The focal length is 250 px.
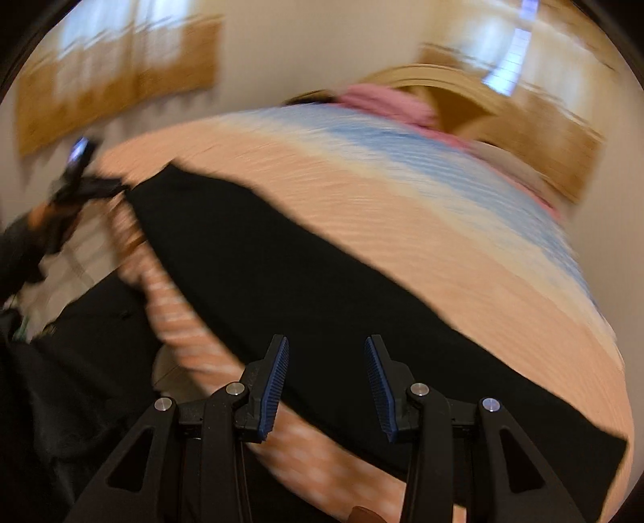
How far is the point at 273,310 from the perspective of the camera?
21.0 centimetres

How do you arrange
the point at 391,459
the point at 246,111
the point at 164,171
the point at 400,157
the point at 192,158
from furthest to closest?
1. the point at 246,111
2. the point at 400,157
3. the point at 192,158
4. the point at 164,171
5. the point at 391,459

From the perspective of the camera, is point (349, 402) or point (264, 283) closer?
point (349, 402)

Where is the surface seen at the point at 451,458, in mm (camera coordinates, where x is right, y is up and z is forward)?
(32, -46, 43)

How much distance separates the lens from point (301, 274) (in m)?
0.237

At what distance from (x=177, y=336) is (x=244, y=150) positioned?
0.482 metres

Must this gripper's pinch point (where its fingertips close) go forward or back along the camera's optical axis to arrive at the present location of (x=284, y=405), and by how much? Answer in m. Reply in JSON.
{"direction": "forward", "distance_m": 0.033}

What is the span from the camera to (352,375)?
7.03 inches

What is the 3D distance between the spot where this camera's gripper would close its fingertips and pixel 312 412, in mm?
68

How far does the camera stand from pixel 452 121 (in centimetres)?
133.7

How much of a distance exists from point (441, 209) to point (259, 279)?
1.294 ft

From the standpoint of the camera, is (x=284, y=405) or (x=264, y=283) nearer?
(x=284, y=405)

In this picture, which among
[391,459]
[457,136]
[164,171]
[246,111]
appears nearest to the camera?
[391,459]

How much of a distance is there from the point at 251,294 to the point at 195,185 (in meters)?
0.238

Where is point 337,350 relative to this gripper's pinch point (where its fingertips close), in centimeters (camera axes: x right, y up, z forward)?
(0.9, -2.1, 6.2)

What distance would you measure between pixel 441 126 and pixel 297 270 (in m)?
1.835

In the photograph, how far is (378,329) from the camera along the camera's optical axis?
0.207 meters

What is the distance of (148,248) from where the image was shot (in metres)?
0.256

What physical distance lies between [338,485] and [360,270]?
194 mm

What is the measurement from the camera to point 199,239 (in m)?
0.256

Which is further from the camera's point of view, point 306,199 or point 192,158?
point 192,158

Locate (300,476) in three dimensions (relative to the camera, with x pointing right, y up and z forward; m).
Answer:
(-0.016, -0.137, 0.129)

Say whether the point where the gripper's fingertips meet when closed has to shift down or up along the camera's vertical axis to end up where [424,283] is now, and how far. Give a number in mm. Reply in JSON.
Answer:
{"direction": "up", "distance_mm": 30}

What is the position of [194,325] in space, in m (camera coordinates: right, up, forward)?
(-0.120, -0.045, 0.204)

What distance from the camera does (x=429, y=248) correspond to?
1.082ft

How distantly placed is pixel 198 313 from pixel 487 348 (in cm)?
29.1

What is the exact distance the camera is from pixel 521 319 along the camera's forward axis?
255mm
